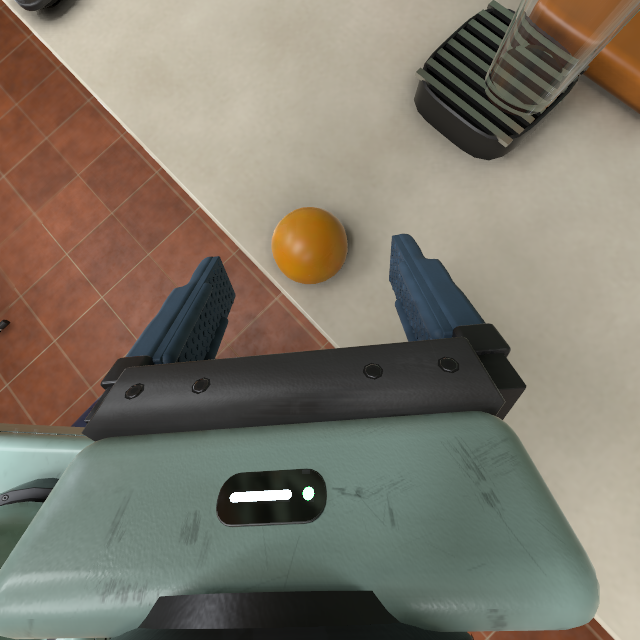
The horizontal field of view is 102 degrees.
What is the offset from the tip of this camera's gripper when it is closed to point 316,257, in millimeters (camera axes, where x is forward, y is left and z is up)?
(60, -4, 20)

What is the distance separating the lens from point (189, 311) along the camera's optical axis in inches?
4.25

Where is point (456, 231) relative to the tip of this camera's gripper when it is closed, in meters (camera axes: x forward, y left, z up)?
(0.083, -0.131, 0.050)

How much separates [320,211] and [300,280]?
2.37 inches

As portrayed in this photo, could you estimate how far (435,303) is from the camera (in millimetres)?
93

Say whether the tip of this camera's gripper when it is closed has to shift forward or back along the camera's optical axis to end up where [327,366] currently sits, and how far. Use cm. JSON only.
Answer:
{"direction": "back", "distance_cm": 8.5}

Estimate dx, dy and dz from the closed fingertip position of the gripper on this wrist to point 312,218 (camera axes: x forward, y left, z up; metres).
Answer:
(0.059, -0.001, 0.052)

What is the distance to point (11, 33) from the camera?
1.464 metres

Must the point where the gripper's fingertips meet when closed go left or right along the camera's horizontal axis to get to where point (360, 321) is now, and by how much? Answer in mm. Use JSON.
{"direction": "right", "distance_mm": 43}

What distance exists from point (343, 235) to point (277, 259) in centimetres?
6.1

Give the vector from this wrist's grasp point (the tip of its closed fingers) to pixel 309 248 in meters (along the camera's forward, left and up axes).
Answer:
(0.057, 0.001, 0.027)

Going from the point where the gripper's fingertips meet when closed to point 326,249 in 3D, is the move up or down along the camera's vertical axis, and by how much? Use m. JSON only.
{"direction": "up", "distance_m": 0.027}

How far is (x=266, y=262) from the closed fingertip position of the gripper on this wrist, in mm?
105

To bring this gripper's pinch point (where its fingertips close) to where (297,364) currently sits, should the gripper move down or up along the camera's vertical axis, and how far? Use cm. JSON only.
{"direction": "down", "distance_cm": 4.2}

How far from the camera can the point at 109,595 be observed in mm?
38

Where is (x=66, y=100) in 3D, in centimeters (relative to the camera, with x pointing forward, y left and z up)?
(138.1, 135.8, 117.6)

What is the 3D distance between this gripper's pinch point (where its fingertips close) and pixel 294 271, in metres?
0.073

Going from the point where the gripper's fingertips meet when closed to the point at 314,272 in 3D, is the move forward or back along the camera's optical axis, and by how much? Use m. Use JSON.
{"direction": "forward", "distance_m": 0.069}

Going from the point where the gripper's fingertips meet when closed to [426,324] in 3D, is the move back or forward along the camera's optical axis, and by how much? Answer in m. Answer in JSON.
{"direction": "back", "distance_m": 0.061}

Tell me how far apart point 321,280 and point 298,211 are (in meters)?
0.061
